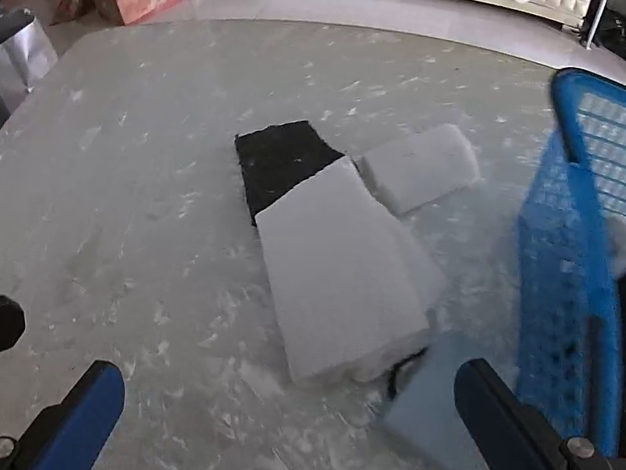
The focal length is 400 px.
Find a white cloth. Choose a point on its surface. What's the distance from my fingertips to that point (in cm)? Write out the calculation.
Where the fingertips would meet: pixel (293, 358), depth ≈ 12.9 cm
White cloth: pixel (353, 288), depth ≈ 21.8 cm
Forward = object depth − fingertip depth = 21.8 − 12.9 = 8.9 cm
Right of the fingertips ≈ 3.4 cm
Down from the fingertips ≈ -1.5 cm
Total distance = √(forward² + right² + down²) = √(8.9² + 3.4² + (-1.5)²) = 9.6 cm
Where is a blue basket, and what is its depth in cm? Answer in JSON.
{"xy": [619, 151], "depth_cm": 19.8}
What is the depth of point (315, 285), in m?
0.23
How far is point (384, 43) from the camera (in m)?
0.40
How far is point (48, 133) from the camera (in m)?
0.38
